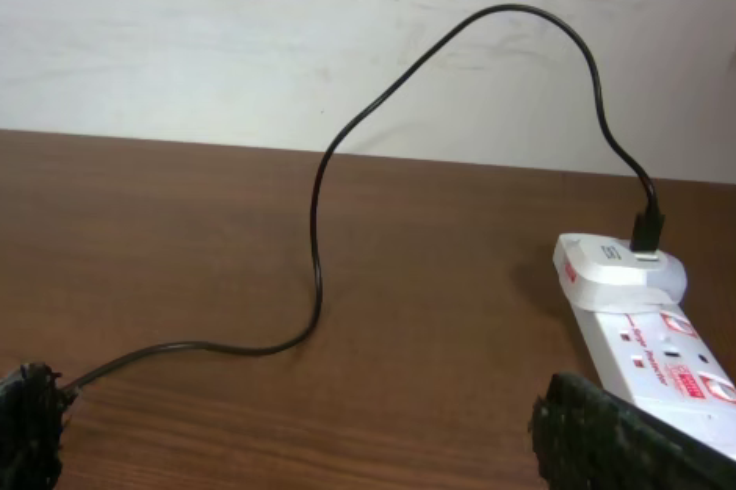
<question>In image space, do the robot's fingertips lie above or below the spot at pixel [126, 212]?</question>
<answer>The robot's fingertips appear below the spot at pixel [126, 212] in the shot.</answer>
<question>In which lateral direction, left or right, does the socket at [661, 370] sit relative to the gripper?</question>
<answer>That's right.</answer>
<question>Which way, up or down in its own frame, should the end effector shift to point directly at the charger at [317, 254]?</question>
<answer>Shift down.</answer>
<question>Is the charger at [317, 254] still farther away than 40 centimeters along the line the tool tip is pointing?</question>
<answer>No</answer>
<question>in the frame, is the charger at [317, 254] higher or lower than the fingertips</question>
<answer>The charger at [317, 254] is higher in the frame.</answer>
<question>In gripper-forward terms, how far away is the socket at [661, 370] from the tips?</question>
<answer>6.2 inches along the approach axis.</answer>
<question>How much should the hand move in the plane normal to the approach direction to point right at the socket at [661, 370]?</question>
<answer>Move the gripper 8.1 inches right and 5.4 inches down.</answer>
